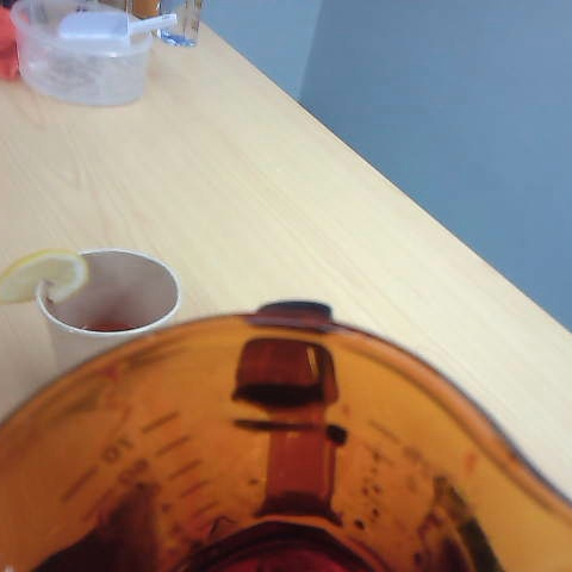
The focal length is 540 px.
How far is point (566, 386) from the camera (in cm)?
52.3
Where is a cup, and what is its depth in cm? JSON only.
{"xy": [128, 298], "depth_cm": 36.2}
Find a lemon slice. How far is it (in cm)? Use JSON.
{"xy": [62, 268], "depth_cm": 30.4}
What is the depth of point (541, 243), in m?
1.761
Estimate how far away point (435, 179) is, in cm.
209.3
